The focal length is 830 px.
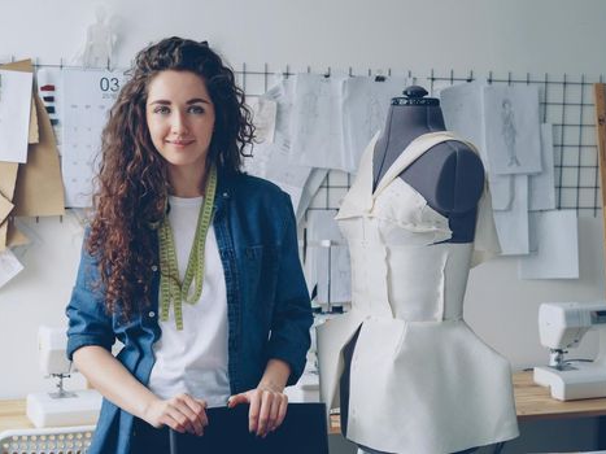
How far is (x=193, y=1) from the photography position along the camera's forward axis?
2.46 meters

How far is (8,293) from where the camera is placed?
237cm

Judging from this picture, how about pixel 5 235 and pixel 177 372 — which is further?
pixel 5 235

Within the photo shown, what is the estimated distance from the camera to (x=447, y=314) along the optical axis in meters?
1.74

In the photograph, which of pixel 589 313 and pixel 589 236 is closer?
pixel 589 313

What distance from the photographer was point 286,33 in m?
2.56

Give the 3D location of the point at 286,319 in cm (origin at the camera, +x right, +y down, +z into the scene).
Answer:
(-3, 16, 141)

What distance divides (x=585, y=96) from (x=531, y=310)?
0.75m

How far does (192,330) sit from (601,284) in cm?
199

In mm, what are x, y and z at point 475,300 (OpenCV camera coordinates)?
(575, 244, 2784)

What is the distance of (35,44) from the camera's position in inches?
92.1

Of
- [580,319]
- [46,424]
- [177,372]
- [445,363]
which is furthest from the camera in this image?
[580,319]

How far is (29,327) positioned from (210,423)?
1.40m

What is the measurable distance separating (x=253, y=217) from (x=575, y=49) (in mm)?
1855

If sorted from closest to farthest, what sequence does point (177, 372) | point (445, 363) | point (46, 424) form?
point (177, 372) → point (445, 363) → point (46, 424)

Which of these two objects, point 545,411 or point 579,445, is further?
point 579,445

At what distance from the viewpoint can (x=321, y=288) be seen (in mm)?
2587

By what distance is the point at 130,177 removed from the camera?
51.9 inches

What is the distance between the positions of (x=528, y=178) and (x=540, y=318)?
0.52 metres

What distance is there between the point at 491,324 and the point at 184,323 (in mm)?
1699

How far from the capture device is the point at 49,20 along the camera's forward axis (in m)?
2.35

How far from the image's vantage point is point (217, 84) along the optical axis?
4.40ft

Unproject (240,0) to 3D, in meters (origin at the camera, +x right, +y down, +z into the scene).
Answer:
(-0.19, -0.69, 2.50)
